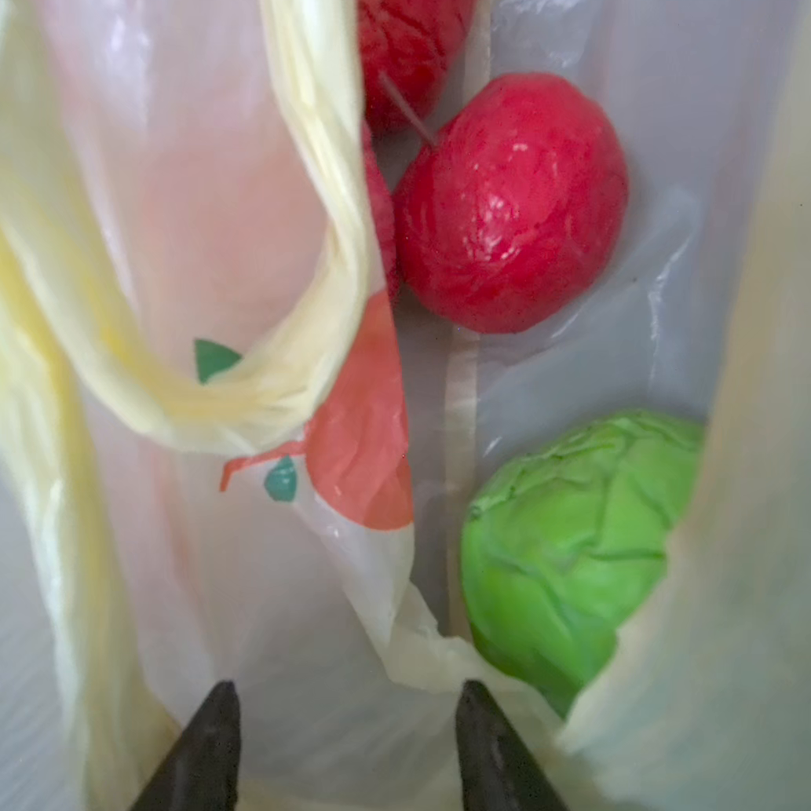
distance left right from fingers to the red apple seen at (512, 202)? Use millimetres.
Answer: 36 millimeters right
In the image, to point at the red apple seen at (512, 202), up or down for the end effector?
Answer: up
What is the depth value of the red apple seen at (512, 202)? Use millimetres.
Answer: 122 millimeters
